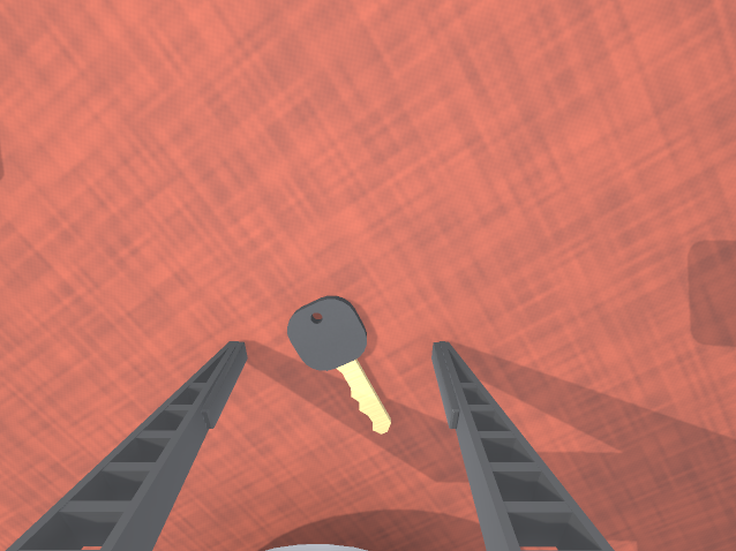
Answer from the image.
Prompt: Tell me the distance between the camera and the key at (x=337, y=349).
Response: Around 11.6 cm

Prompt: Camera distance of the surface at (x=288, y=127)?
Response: Around 9.9 cm

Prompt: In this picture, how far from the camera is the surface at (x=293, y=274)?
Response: Around 11.2 cm

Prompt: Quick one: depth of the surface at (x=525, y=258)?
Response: Around 10.9 cm

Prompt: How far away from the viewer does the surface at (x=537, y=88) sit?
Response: Around 9.5 cm

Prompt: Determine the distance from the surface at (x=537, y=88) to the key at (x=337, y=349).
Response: Around 10.0 cm

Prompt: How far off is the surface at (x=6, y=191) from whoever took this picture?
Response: Around 10.5 cm

